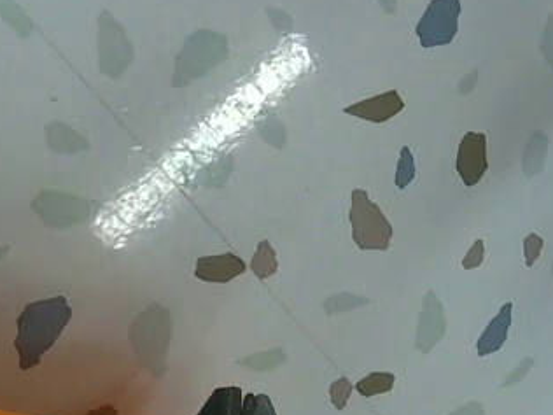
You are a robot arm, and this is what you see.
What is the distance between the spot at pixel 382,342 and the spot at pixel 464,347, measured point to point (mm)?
33 millimeters

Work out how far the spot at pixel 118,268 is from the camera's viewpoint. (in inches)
6.7 inches

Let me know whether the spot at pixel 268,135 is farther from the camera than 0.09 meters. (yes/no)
yes

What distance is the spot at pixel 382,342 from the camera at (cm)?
20.8 centimeters

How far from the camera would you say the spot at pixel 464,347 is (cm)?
22.2 centimeters

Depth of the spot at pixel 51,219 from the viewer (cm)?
16.1 centimeters

